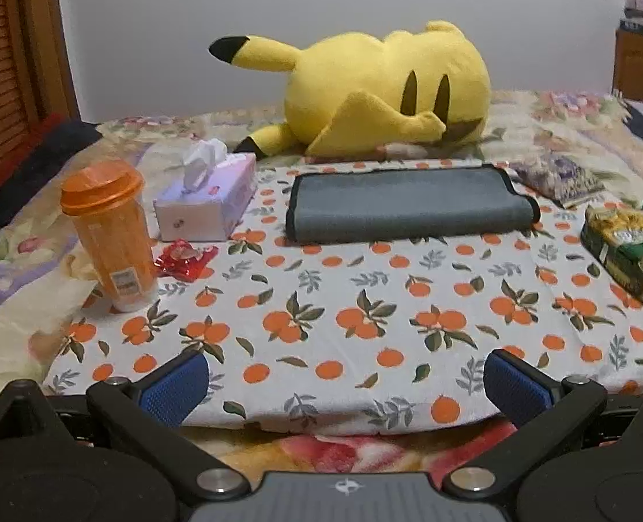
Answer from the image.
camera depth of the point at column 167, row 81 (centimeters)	173
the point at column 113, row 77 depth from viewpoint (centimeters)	170
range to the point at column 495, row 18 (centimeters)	154
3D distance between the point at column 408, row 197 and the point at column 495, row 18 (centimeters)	153
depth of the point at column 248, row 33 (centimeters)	162
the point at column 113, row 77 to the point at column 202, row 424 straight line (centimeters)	192
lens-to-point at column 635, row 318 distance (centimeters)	33
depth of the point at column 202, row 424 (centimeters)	30
